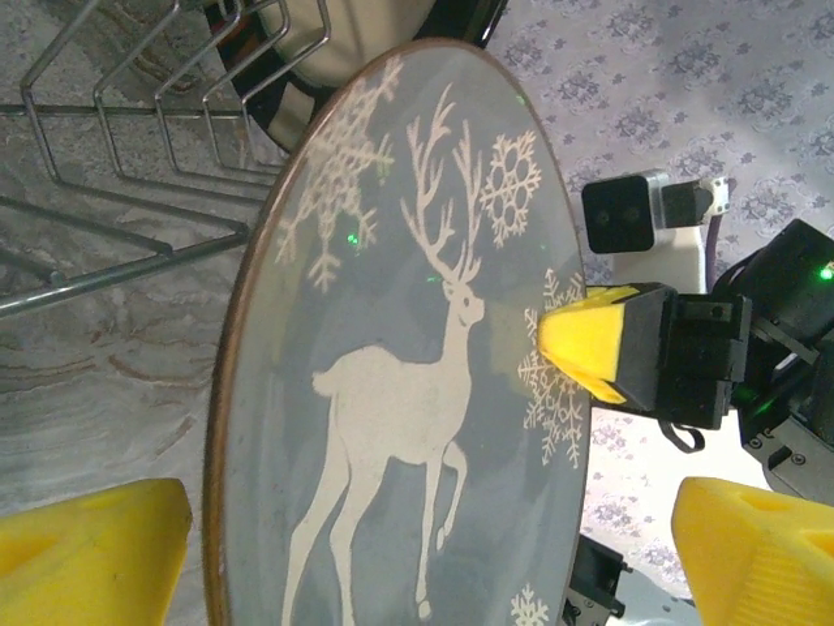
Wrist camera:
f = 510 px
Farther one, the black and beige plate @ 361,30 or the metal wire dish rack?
The metal wire dish rack
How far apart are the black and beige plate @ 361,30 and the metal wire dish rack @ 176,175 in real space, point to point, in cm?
11.3 cm
